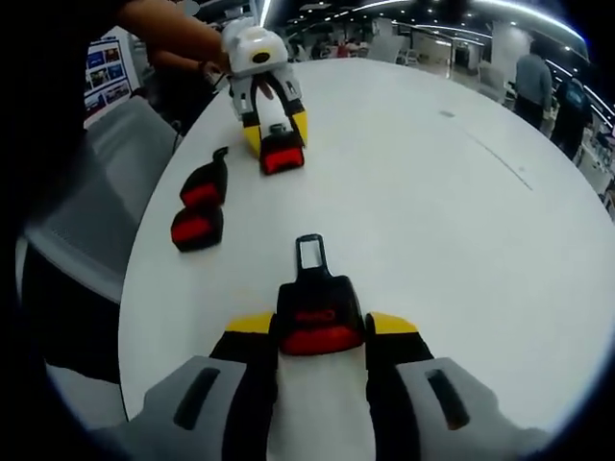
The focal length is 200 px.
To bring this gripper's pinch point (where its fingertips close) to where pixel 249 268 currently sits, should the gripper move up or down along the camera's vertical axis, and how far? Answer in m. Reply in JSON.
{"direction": "up", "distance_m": 0.028}

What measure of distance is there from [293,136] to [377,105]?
0.286 metres

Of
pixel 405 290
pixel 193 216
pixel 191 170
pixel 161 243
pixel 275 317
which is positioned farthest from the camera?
pixel 191 170

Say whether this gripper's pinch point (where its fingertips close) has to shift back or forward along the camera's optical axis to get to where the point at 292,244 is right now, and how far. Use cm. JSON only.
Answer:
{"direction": "forward", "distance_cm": 4.8}

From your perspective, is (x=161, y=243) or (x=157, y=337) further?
(x=161, y=243)

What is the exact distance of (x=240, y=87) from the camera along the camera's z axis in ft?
0.729

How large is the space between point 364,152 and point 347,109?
0.196 metres

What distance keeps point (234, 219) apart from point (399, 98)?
0.515 metres

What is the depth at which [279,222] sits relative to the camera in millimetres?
191

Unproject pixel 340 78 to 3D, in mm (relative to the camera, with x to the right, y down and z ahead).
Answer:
(106, -583, 630)

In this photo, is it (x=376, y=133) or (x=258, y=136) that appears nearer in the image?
(x=258, y=136)

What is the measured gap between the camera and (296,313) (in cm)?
11.1

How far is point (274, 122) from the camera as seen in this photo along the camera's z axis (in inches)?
14.45

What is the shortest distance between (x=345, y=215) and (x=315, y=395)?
15.1 cm

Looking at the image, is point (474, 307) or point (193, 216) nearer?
point (474, 307)

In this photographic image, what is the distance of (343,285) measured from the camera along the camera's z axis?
12.3 centimetres

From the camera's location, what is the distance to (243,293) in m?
0.148

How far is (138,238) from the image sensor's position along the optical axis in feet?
0.678

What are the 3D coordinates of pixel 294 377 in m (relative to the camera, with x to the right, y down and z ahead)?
(-0.012, 0.097, 0.105)

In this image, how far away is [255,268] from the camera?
0.532 ft

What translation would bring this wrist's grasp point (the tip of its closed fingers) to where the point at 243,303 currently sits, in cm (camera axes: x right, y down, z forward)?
(-5.8, -0.3, 1.7)

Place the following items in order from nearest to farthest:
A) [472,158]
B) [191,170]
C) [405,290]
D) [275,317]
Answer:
1. [275,317]
2. [405,290]
3. [472,158]
4. [191,170]

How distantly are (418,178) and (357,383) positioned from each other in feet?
0.708

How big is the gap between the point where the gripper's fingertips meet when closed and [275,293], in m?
0.041

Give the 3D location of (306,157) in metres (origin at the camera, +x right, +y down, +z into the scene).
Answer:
(-0.010, -0.095, 0.262)

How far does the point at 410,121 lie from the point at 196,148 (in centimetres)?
43.9

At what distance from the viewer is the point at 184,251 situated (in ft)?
0.585
